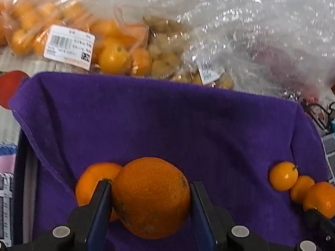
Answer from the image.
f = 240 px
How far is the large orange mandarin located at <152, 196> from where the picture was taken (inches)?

It's about 3.9 inches away.

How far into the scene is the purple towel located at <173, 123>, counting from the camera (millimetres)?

The depth is 232 millimetres.

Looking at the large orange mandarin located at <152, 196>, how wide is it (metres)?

Around 0.036 metres across.

